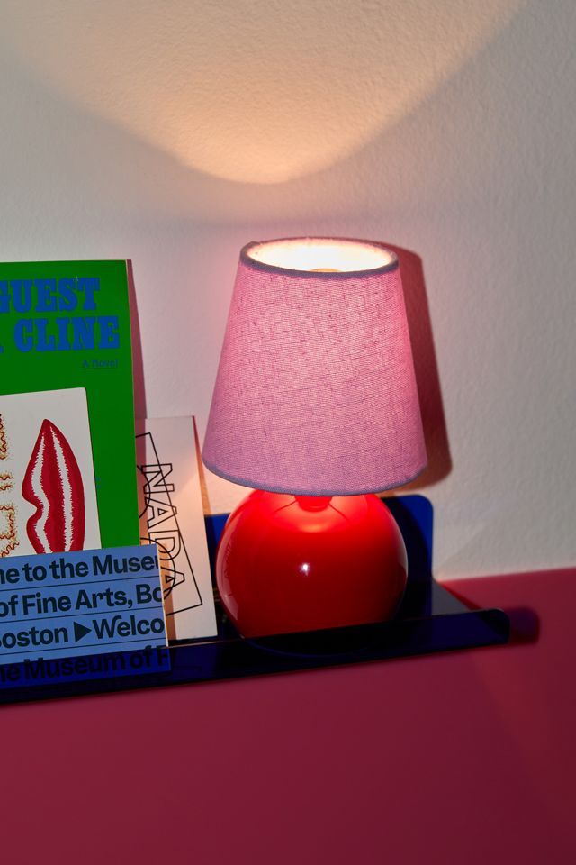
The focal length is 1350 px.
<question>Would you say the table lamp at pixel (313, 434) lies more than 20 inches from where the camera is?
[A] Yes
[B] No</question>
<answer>[A] Yes</answer>
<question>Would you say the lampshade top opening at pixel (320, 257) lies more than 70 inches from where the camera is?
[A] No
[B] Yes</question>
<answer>[A] No</answer>
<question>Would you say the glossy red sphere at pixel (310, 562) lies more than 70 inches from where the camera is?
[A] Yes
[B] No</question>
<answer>[B] No</answer>
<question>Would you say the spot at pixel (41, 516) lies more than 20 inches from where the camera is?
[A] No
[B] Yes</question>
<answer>[B] Yes</answer>
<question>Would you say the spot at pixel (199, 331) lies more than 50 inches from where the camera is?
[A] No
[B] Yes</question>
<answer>[A] No</answer>
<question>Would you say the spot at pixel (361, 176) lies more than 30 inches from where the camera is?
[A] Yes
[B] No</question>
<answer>[A] Yes</answer>
